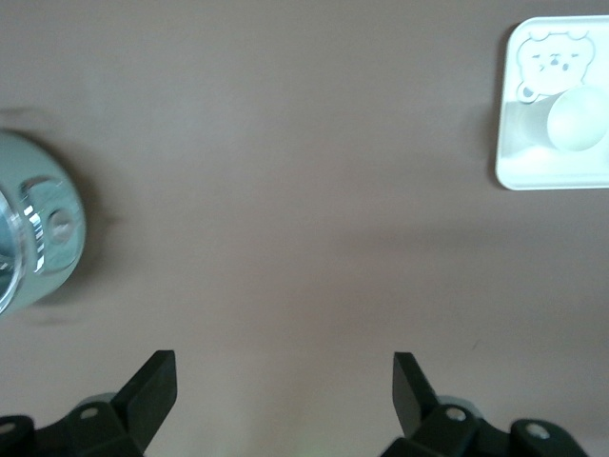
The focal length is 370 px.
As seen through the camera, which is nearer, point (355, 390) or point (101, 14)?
point (101, 14)

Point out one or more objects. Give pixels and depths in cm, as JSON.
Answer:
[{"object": "tray", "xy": [542, 170], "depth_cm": 51.7}]

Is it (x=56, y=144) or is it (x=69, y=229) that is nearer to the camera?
(x=69, y=229)

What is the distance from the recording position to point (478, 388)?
0.60 metres

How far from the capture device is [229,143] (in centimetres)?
51.4

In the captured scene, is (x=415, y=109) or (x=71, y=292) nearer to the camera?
(x=415, y=109)

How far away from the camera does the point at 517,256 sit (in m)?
0.55

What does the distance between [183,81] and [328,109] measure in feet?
0.66

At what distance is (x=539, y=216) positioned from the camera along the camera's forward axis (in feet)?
1.77

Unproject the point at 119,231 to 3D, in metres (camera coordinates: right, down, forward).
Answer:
(-0.279, -0.001, 0.544)

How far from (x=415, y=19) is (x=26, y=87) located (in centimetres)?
53.0

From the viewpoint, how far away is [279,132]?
51.1cm

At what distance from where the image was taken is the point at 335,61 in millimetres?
489

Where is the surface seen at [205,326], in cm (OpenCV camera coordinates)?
(-16.1, 14.7, 58.0)

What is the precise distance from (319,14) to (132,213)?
1.239ft

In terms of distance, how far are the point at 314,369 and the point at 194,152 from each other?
1.259 ft

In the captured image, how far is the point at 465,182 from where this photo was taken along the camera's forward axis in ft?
1.73

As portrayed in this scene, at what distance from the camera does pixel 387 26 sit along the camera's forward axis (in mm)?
479
